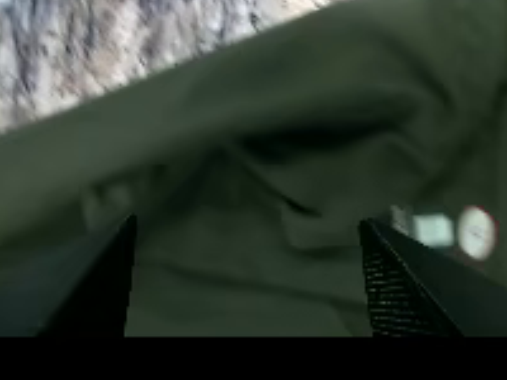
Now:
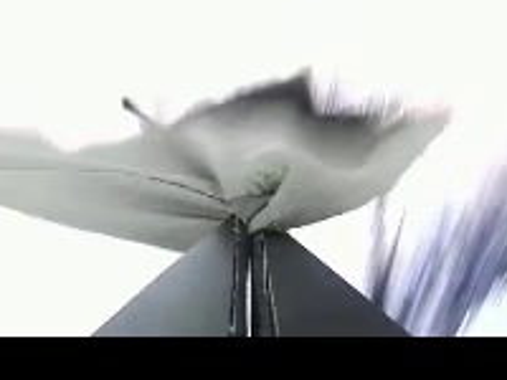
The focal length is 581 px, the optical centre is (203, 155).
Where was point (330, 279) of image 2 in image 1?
on the gripper
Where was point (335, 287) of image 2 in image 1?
on the gripper
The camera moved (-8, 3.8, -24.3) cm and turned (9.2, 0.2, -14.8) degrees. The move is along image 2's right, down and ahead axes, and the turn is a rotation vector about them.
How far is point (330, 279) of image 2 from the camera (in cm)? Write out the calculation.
Match in image 1: it moves with the camera, so can't triangulate
Depth by eye ≈ 12.8 cm
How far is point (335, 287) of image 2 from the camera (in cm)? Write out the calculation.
Match in image 1: it moves with the camera, so can't triangulate
Depth by eye ≈ 12.4 cm
